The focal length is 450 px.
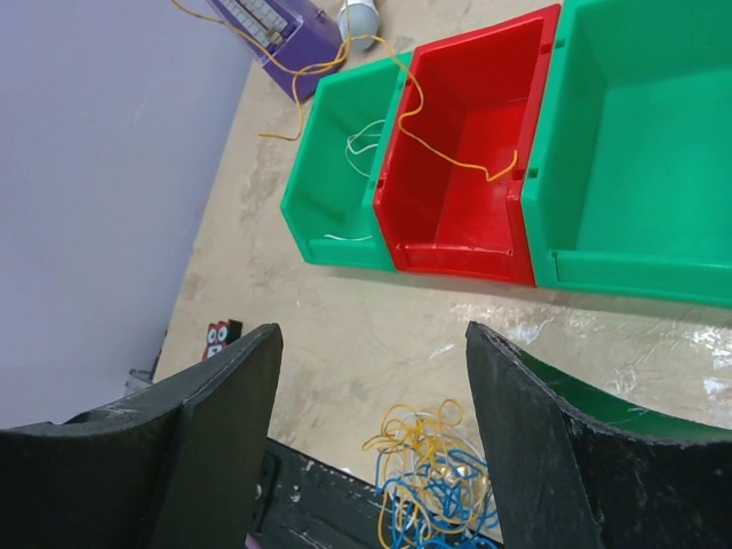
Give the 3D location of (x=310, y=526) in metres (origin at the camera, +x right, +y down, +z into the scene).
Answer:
(-0.056, 0.214, 0.389)

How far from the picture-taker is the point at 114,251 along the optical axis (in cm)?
67.1

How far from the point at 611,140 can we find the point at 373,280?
0.228m

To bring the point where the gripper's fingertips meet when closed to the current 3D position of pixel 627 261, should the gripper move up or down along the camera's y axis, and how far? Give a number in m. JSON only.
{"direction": "up", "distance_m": 0.029}

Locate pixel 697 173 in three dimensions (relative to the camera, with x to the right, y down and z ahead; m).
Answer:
(0.201, -0.067, 0.277)

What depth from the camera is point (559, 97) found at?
26.9cm

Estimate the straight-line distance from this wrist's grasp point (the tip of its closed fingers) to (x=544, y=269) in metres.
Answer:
0.172

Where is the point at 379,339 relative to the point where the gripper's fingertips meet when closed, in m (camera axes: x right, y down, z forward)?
(0.005, 0.034, 0.257)

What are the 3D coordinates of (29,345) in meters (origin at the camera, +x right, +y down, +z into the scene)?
(-0.466, 0.087, 0.599)

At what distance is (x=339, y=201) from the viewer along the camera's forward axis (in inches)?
18.25

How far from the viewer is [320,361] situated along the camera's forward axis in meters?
0.446

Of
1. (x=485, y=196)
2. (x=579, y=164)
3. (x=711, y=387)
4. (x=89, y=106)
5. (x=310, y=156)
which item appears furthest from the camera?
(x=89, y=106)

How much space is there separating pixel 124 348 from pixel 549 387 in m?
0.734

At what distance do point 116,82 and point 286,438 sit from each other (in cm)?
58.4

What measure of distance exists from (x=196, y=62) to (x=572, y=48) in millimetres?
676

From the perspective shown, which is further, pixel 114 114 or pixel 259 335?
pixel 114 114

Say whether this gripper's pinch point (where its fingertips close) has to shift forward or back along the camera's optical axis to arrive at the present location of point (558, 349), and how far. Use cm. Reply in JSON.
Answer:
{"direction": "forward", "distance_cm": 15.4}

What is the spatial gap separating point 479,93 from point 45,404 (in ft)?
2.227

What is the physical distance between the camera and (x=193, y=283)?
0.664 meters

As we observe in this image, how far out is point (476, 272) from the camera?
1.052 feet

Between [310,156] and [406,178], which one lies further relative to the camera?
[310,156]

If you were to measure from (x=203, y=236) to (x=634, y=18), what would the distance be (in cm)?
60.1

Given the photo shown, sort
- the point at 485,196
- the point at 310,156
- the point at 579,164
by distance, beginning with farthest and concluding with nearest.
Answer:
the point at 310,156 → the point at 485,196 → the point at 579,164

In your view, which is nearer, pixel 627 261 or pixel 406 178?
pixel 627 261

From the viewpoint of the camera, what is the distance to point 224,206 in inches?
26.42

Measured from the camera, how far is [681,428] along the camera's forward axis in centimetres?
6.2

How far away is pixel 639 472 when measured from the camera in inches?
2.03
